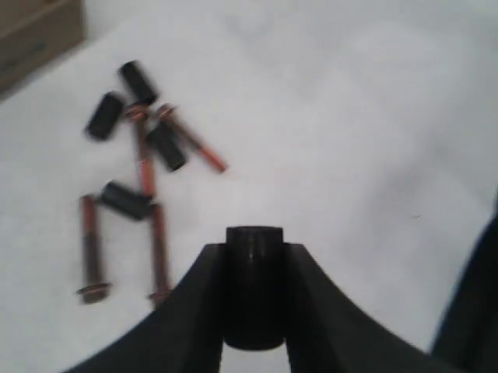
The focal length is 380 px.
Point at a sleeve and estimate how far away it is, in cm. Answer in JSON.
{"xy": [255, 299], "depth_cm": 10.2}
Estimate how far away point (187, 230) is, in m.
0.290
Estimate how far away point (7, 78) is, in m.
0.269
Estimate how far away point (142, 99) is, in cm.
30.1
